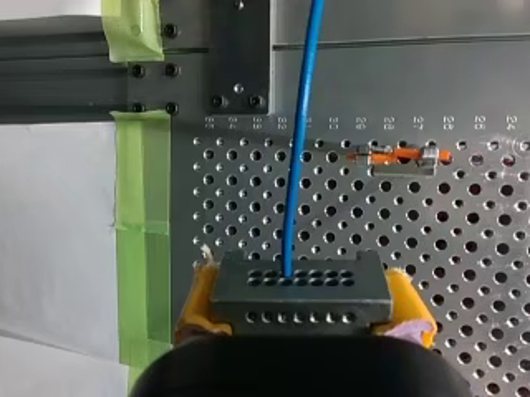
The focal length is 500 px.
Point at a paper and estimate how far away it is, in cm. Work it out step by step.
Position in the image: (28, 174)
Opposite edges: (26, 126), (29, 339)
Apparent size = √((29 - 26)² + (339 - 126)²) = 213 px
Real size ≈ 19.7 cm
Distance from the camera = focal length · real size / apparent size = 500 · 19.7 / 213 = 46.2 cm
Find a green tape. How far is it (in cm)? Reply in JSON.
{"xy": [136, 27], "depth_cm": 39.5}
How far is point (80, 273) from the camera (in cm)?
44.1
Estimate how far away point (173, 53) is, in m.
0.396
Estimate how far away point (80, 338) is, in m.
0.449
